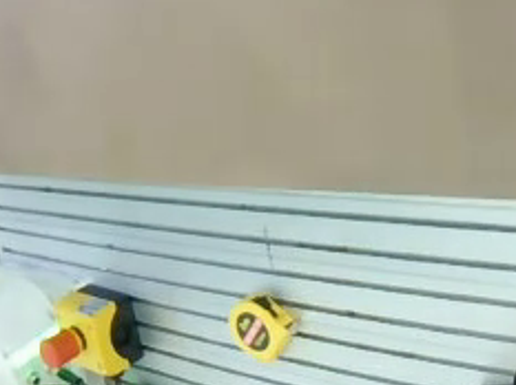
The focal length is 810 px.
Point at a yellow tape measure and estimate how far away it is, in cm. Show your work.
Pixel: (262, 326)
Opposite edges: (235, 307), (285, 344)
Size in the image = sqrt((285 - 235)^2 + (344 - 307)^2) = 62 px
Physical size ≈ 5.8 cm
Depth = focal length * physical size / size in the image = 810 * 5.8 / 62 = 75.8 cm
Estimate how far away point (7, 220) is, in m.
0.981
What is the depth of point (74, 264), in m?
0.916
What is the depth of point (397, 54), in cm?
41.0
